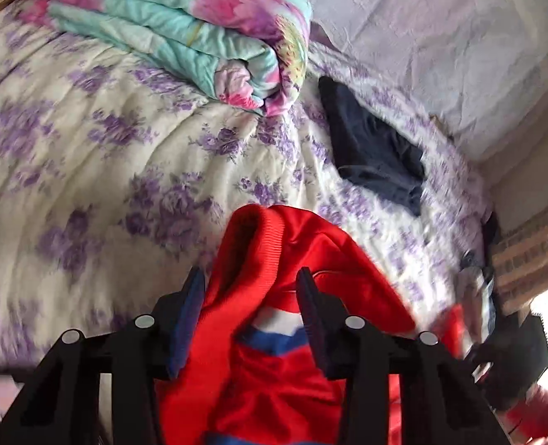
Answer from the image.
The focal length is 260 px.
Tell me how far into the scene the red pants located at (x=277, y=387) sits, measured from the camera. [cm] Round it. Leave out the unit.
15
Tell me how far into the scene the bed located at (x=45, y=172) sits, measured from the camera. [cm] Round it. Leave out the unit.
12
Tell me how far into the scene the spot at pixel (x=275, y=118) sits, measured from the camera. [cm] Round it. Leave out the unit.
29
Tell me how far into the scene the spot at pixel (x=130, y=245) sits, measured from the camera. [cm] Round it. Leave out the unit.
15
